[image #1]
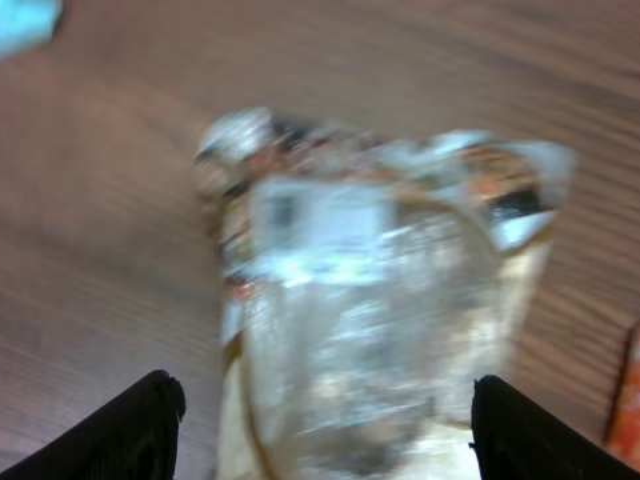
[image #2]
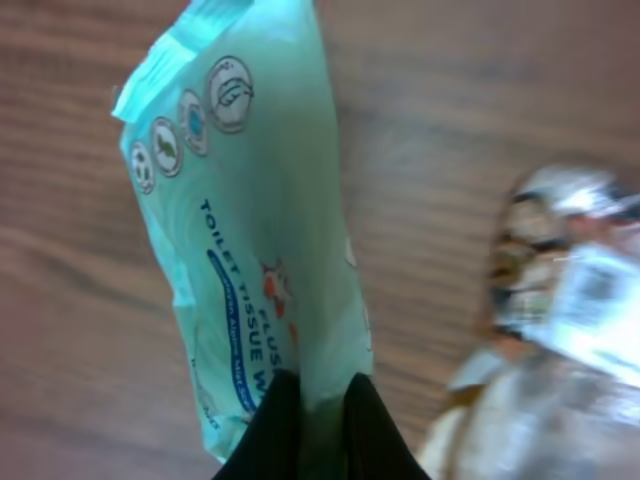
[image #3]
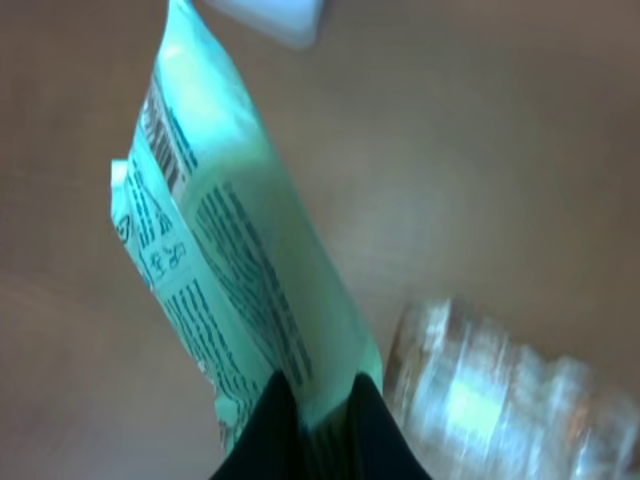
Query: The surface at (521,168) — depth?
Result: Around 292mm.
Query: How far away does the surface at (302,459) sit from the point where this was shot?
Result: Around 63mm.
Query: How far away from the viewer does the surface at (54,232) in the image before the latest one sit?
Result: Around 168mm.
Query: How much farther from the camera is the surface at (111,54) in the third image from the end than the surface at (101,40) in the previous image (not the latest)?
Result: 34mm.
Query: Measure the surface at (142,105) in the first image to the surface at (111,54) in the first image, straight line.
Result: Around 26mm.
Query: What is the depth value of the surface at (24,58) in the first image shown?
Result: Around 193mm.
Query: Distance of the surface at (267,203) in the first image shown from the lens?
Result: Around 205mm.
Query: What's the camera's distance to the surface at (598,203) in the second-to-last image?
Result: Around 165mm.
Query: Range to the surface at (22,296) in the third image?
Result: Around 288mm.
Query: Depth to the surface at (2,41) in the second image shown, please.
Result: Around 159mm.
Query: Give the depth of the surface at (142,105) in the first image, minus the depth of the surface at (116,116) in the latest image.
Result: -94mm.
